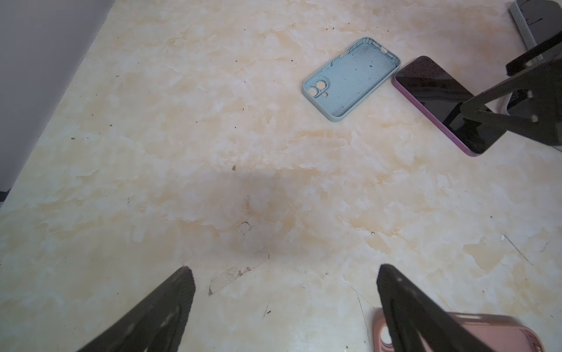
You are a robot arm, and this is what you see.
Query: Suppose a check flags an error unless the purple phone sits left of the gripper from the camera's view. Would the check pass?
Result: no
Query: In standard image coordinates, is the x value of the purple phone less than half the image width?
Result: no
